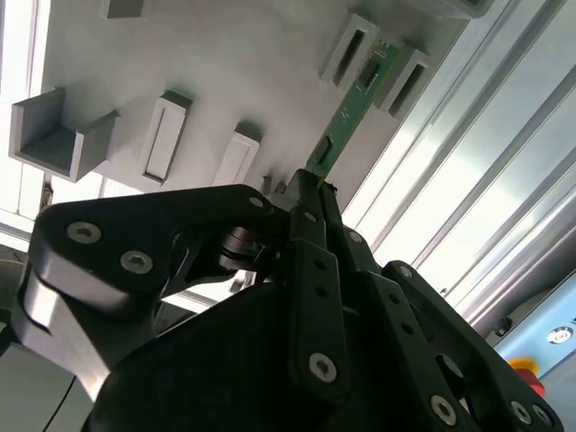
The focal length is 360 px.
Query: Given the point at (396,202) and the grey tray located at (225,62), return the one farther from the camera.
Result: The point at (396,202), I'd say.
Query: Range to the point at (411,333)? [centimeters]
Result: 8.4 cm or so.
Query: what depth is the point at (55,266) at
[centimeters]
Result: Close to 6.7 cm.
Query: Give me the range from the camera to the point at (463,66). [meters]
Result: I'd say 0.208 m.
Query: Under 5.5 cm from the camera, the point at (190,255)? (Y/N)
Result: N
